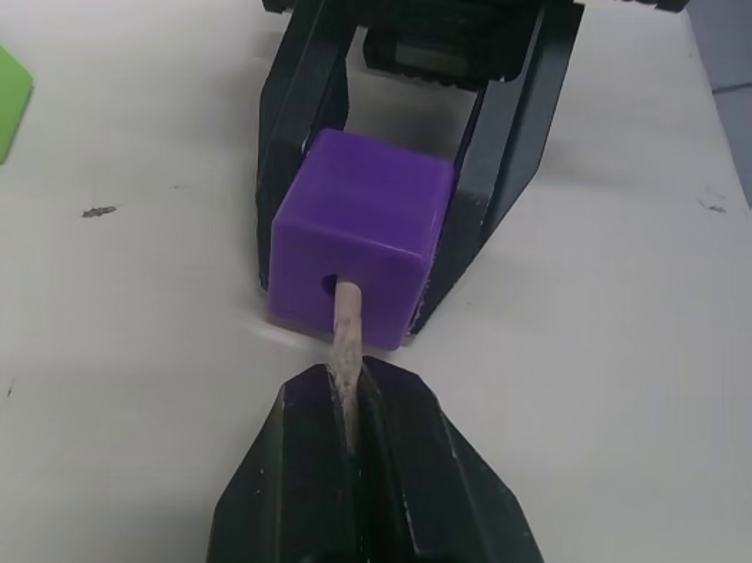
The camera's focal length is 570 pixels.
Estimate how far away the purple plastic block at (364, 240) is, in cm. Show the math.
Actual size ≈ 2.7 cm
Edge pixels: (277, 215), (431, 260)
Size in pixels = √((431 − 277)² + (260 − 215)²) = 160 px
Distance = focal length × actual size ÷ size in pixels = 570 × 2.7 ÷ 160 = 9.6 cm
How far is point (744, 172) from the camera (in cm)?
14.2
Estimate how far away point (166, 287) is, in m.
0.118
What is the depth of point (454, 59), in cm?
13.2
